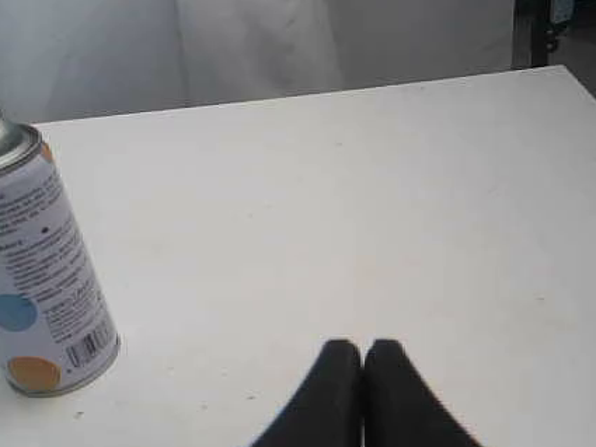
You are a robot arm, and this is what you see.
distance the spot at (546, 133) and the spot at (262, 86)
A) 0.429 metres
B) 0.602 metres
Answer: A)
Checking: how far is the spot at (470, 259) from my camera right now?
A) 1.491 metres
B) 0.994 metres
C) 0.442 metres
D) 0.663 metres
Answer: C)
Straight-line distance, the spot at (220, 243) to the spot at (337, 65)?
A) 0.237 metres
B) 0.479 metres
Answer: B)
